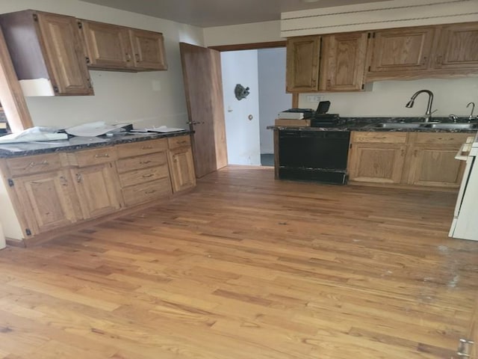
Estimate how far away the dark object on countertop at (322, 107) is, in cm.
378.3
